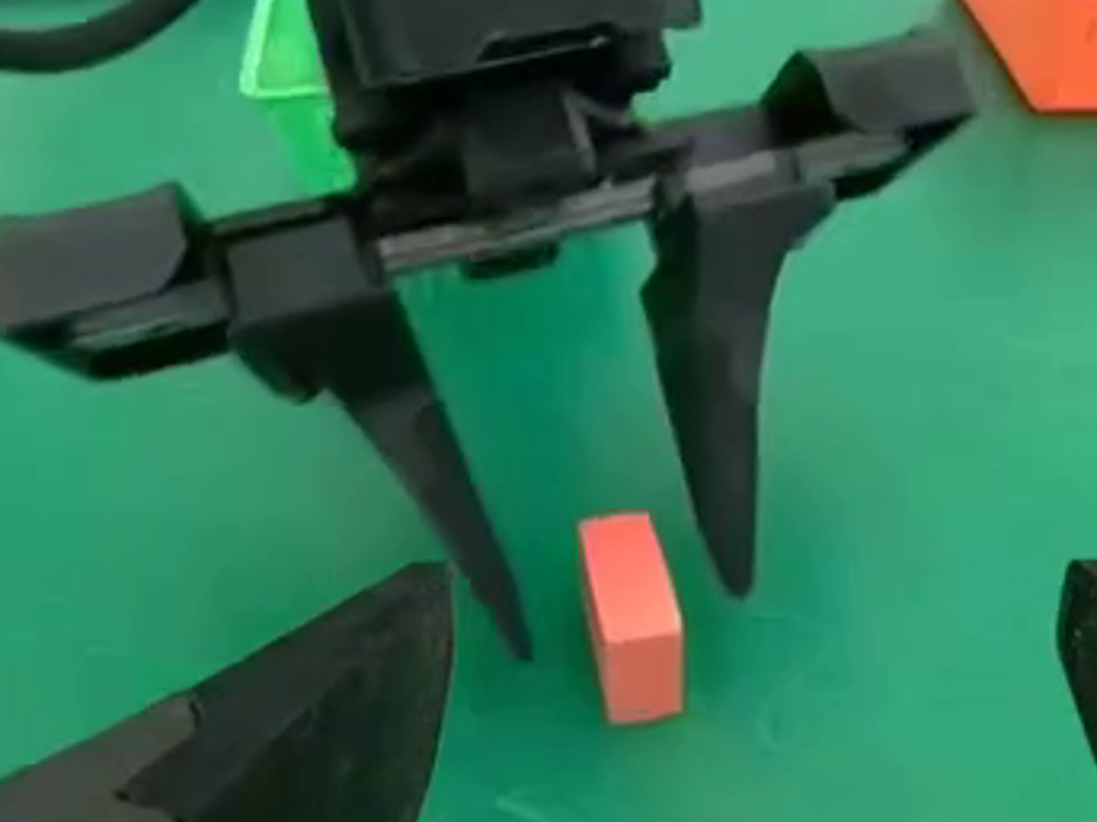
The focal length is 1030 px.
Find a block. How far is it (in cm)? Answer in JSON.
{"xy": [631, 615], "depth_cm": 19.4}
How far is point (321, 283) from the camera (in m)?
0.172
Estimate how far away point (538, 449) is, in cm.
26.3
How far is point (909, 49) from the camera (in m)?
0.193
